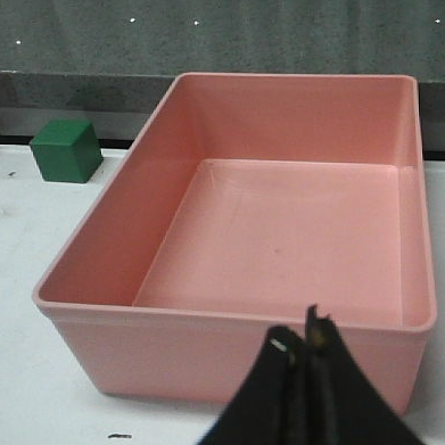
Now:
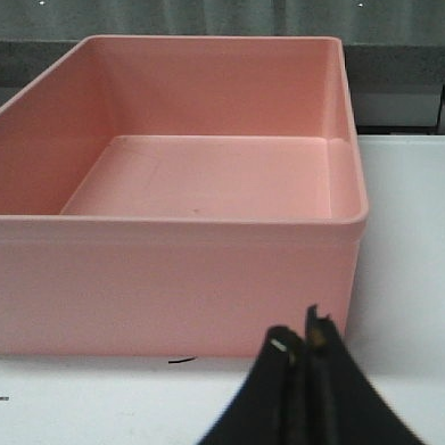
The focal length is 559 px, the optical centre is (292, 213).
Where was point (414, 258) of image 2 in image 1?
out of view
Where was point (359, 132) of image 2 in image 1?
[428, 161]
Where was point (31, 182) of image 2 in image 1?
[137, 230]
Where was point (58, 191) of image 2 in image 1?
[157, 229]
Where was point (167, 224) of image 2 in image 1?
[263, 322]
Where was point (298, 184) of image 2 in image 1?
[370, 222]
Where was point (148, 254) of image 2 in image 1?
[246, 340]
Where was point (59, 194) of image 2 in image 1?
[158, 230]
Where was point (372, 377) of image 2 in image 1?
[433, 439]
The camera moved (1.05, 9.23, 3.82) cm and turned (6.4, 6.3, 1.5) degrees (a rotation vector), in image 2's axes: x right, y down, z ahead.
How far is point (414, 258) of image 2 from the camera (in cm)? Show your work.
In image 1: out of view, so can't triangulate
Estimated depth ≈ 41.0 cm
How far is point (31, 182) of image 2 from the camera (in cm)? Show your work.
In image 1: (137, 230)
Lens distortion: small
Corrected for the turn = (137, 230) rotated by (-6.4, -6.3, -1.5) degrees = (68, 300)
Disparity in y = 300 - 182 = 118 px
Pixels from centre = 300 - 213 = 87 px
Depth = (focal length * move down - pixels from centre * move ahead) / disparity = (559 * 9.23 - 87 * 3.82) / 118 = (5159.57 - 332.34) / 118 = 4827.23 / 118 = 40.9 cm
